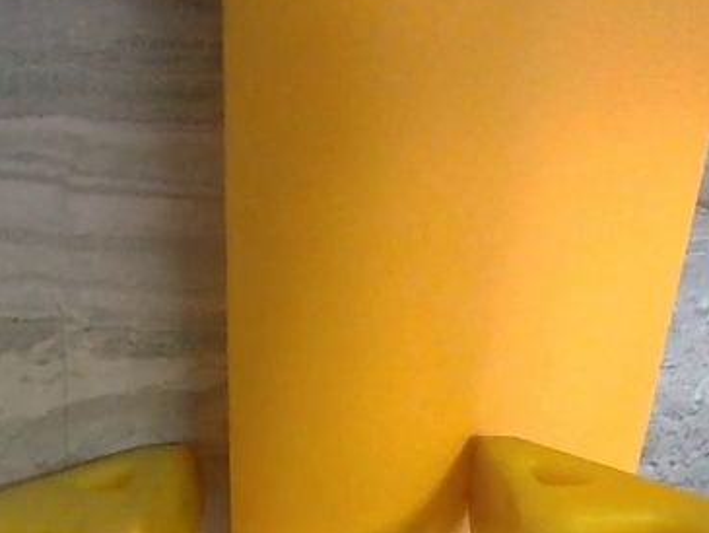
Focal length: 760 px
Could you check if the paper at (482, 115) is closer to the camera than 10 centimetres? yes
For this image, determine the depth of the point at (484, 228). 9.0 centimetres
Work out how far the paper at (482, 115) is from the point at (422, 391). 3.3 centimetres
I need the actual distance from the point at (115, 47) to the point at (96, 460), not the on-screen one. 4.5 centimetres
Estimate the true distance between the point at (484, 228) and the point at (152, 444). 4.6 centimetres
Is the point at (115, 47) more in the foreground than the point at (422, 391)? yes
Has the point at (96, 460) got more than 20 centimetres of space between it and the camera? no
